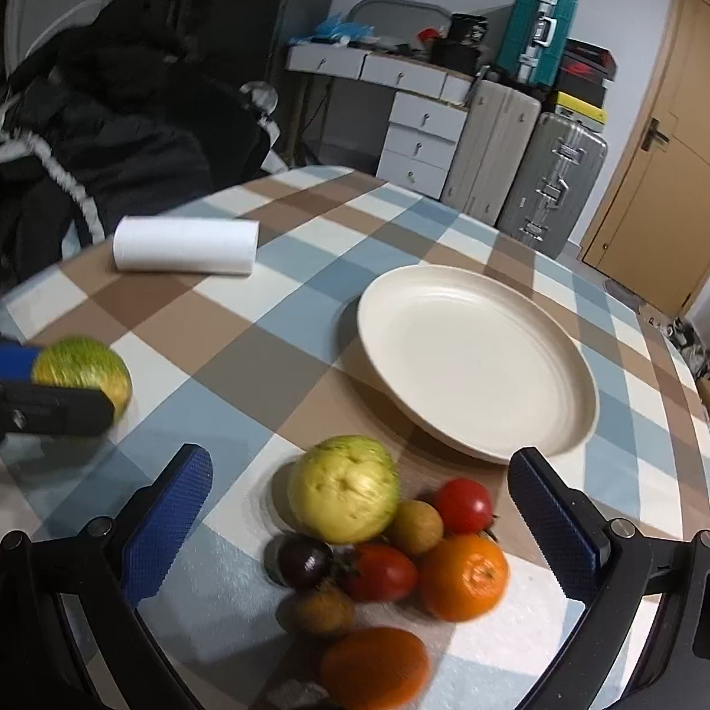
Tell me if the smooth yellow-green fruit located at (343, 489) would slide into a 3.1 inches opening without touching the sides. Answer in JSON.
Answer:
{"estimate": true}
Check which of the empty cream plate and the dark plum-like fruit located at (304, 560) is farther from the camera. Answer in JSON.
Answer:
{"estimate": "empty cream plate"}
